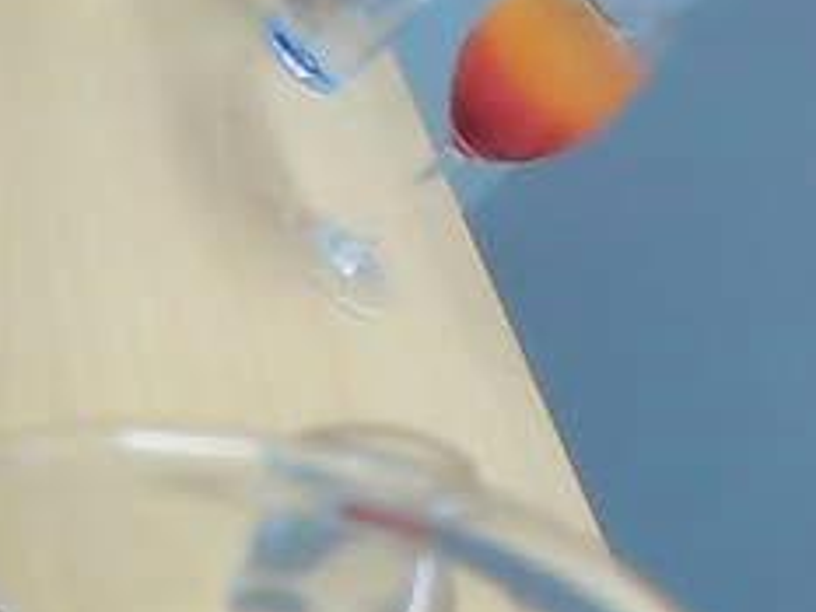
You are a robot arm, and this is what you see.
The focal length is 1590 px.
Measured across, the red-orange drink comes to 0.09 m.
